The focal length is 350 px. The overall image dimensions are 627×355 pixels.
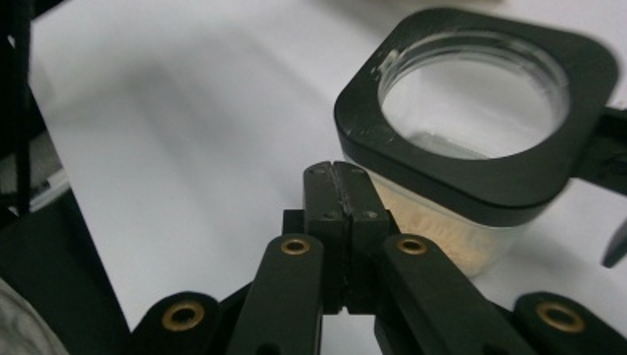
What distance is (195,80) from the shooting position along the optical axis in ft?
0.900

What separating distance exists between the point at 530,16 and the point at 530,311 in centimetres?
24.5

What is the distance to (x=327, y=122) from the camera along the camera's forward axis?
8.90 inches

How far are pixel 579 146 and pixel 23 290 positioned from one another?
11.83 inches

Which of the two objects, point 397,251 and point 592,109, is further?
point 592,109

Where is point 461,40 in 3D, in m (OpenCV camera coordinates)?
(0.055, -0.051, 0.130)

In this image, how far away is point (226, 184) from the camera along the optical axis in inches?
8.64

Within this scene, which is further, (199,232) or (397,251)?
(199,232)

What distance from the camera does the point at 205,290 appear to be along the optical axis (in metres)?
0.189

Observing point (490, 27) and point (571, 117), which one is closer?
point (571, 117)

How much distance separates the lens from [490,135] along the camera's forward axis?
196 millimetres

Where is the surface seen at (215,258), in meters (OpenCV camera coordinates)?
(-0.056, 0.046, 0.197)

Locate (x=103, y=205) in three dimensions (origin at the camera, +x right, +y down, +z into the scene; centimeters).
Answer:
(-14.4, 1.9, 23.3)

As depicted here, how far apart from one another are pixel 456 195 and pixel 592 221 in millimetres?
107

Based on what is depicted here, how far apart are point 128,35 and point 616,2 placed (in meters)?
0.385

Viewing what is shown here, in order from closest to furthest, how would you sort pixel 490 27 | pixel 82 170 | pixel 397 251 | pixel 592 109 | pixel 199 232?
pixel 397 251 → pixel 592 109 → pixel 490 27 → pixel 199 232 → pixel 82 170

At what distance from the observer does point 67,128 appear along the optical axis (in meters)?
0.282

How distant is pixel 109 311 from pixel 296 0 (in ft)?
0.896

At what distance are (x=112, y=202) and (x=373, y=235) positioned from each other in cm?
21.8

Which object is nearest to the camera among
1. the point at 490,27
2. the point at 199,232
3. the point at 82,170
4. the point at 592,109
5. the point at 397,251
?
the point at 397,251

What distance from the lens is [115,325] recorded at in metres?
0.196

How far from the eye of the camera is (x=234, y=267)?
0.191m

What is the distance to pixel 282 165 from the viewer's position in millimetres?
217
